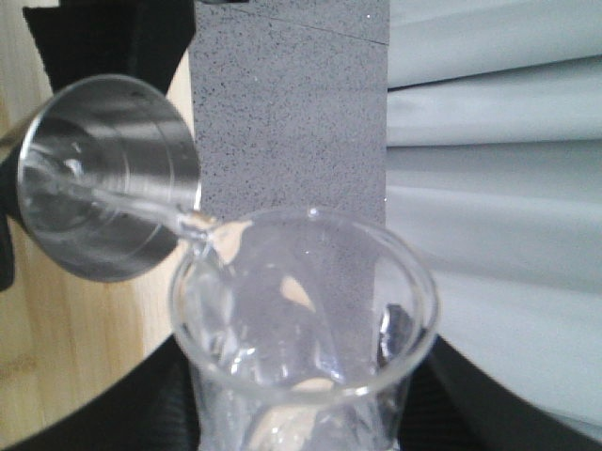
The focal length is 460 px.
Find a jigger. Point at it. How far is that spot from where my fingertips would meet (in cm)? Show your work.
Where the fingertips would meet: at (307, 340), depth ≈ 11.7 cm
Jigger: at (109, 133), depth ≈ 12.5 cm
Forward = object depth - fingertip depth = 12.5 - 11.7 = 0.8 cm
Right of the fingertips ≈ -5.3 cm
Down from the fingertips ≈ -5.4 cm
Total distance = √(forward² + right² + down²) = √(0.8² + (-5.3)² + (-5.4)²) = 7.6 cm
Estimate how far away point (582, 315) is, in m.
0.492
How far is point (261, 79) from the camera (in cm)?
38.7
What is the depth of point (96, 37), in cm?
12.3
